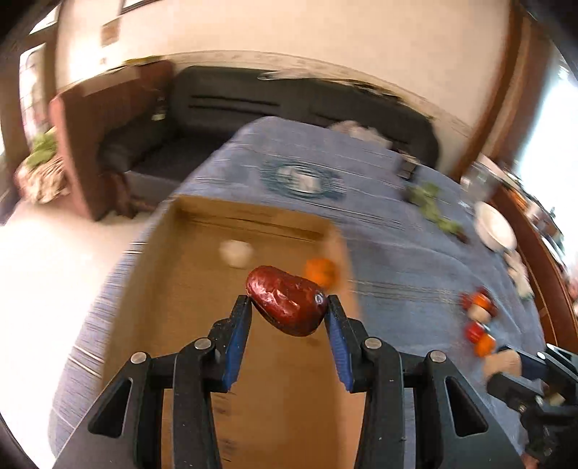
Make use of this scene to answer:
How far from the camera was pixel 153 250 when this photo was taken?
0.668 feet

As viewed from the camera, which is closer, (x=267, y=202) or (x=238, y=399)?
(x=238, y=399)

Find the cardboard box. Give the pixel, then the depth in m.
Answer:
[202, 289], 0.214 m

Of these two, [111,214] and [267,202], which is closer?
[267,202]

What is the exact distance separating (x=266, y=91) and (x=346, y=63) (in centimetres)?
58.4

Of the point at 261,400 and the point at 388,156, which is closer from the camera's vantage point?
the point at 261,400

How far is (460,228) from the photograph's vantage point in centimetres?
39.4

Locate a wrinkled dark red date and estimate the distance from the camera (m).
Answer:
(287, 300), 0.106 m

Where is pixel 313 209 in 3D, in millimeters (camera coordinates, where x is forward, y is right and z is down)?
(344, 40, -52)

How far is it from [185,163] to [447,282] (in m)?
1.159

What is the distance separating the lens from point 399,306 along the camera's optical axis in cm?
25.1

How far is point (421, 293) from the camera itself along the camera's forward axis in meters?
0.271

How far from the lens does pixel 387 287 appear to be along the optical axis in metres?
0.268

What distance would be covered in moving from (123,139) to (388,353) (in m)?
1.417

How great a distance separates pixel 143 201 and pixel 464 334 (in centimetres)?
140.0

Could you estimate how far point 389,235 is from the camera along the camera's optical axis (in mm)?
336

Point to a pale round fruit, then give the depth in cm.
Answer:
[237,253], 23.1 cm

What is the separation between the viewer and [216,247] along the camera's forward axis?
25.1 centimetres

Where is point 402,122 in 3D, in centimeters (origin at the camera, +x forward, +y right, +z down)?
(109.6, 70.9, -74.7)

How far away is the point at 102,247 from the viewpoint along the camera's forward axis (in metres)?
1.004
